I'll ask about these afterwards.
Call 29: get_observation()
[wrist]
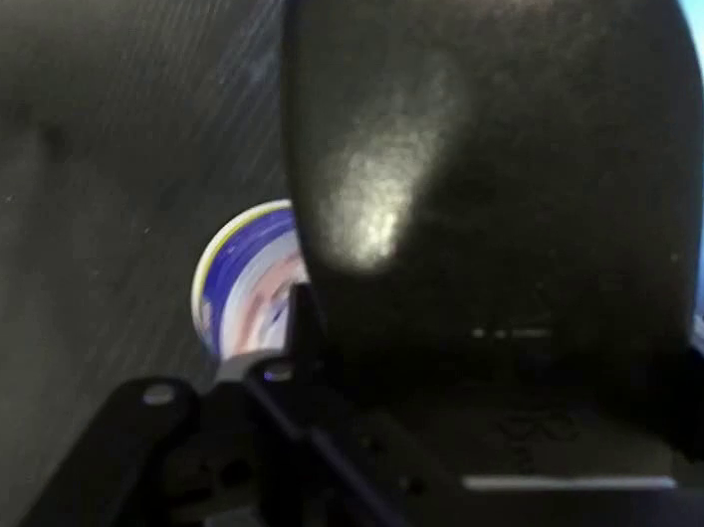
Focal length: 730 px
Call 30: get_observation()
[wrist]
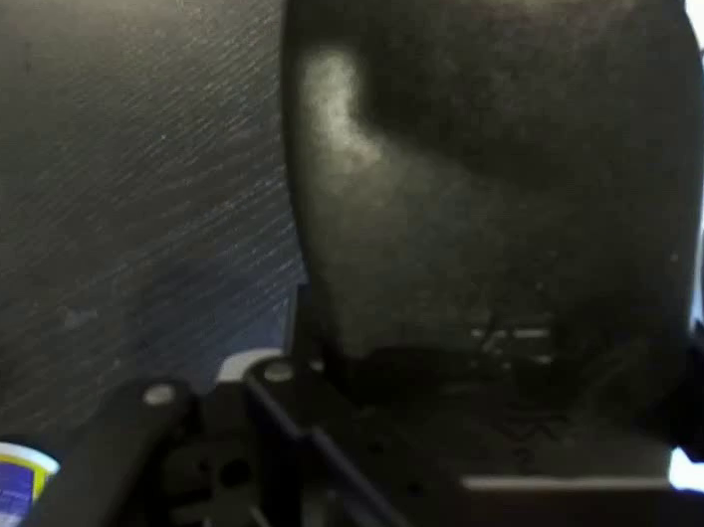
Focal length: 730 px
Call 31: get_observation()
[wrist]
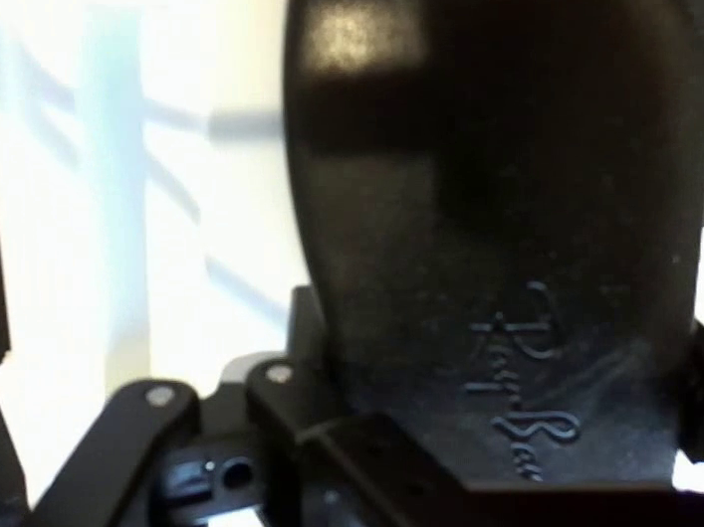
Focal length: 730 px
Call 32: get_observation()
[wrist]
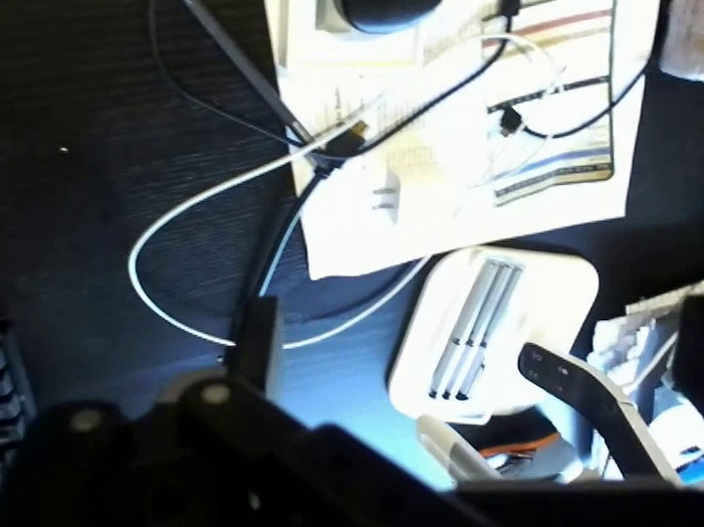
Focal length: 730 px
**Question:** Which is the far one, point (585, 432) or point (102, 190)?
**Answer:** In this photo, of point (585, 432) and point (102, 190), the more distant one is point (585, 432).

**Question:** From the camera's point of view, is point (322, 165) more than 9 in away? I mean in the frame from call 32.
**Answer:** Yes

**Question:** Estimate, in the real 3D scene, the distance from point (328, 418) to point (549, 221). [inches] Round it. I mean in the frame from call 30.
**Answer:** A string stretched from point (328, 418) to point (549, 221) would measure 2 in.

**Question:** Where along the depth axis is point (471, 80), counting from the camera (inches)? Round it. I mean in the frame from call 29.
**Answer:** The distance between the lens and point (471, 80) is 4 in.

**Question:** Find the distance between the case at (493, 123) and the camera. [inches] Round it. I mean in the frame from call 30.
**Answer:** Seen from the camera, the case at (493, 123) lies at a depth of 4 in.

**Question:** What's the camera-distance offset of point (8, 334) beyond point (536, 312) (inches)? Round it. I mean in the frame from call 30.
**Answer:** The extra depth of point (8, 334) over point (536, 312) is 11 in.

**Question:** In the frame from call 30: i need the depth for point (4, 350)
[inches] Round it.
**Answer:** Looking through the camera, point (4, 350) is about 15 in away.

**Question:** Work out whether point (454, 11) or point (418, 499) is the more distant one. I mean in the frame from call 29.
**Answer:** Of point (454, 11) and point (418, 499), the more remote from the camera is point (454, 11).

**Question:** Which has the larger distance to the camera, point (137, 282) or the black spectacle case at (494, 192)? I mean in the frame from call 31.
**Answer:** In terms of distance to the camera, between point (137, 282) and the black spectacle case at (494, 192) the larger belongs to point (137, 282).

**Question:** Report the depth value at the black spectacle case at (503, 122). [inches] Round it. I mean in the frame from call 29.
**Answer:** Looking through the camera, the black spectacle case at (503, 122) is about 5 in away.

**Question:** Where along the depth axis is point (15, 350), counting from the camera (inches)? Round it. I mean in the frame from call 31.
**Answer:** The camera is separated from point (15, 350) by 7 in.

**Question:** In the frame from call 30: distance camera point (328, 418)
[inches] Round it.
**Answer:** The range from the camera to point (328, 418) is 4 in.

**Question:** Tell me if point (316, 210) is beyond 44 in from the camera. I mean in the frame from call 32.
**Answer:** No

